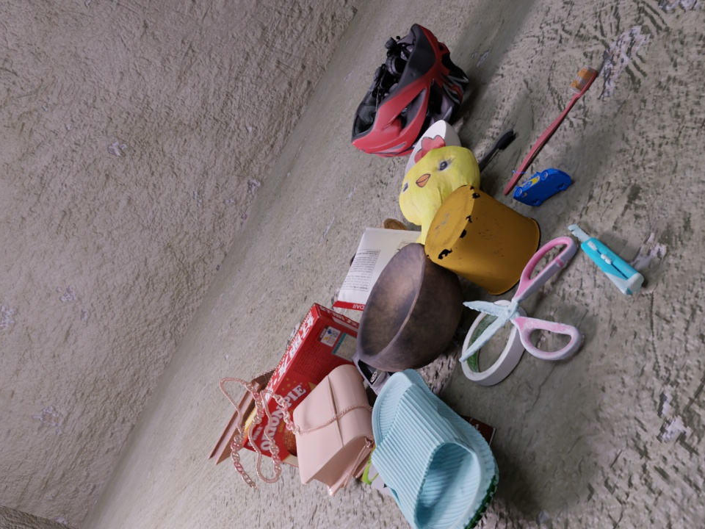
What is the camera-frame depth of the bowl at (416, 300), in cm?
83.2
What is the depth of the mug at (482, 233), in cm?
78.1
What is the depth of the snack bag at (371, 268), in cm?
96.7
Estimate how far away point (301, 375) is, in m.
0.986
